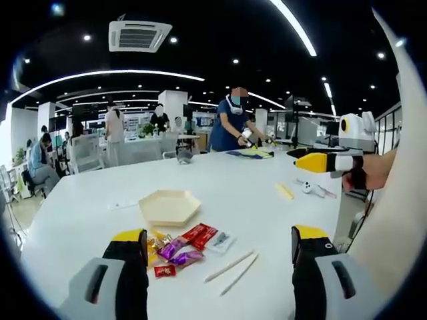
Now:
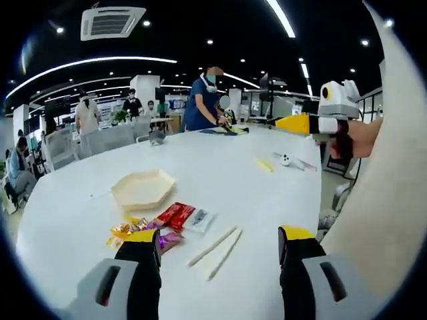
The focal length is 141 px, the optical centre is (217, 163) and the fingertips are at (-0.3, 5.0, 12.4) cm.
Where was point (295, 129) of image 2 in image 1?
[314, 167]
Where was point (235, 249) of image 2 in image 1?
[250, 270]
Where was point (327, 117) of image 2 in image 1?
[344, 155]
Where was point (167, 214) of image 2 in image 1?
[191, 233]
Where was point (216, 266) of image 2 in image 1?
[230, 283]
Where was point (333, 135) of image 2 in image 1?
[348, 171]
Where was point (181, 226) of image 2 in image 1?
[203, 245]
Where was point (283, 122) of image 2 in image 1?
[303, 160]
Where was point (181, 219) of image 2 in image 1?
[204, 239]
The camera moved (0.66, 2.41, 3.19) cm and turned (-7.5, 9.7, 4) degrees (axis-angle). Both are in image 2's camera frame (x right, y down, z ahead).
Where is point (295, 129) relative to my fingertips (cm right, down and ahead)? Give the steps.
Same point in image 1: (314, 167)
Lens distortion: too large to triangulate
Depth ≈ 17.6 cm
Right of the camera ≈ 11.3 cm
Down from the camera ≈ -4.9 cm
Offset = (right, down, depth) - fingertips = (11.3, -4.9, 17.6) - (-0.3, 5.0, 12.4) = (11.6, -9.9, 5.2) cm
Would the fingertips close on that exact spot? no
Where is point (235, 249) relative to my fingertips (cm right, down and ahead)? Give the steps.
Same point in image 1: (250, 270)
Lens distortion: too large to triangulate
Depth ≈ 23.6 cm
Right of the camera ≈ 3.5 cm
Down from the camera ≈ 16.8 cm
Offset = (right, down, depth) - fingertips = (3.5, 16.8, 23.6) - (-0.3, 5.0, 12.4) = (3.8, 11.8, 11.2) cm
Would the fingertips close on that exact spot? no
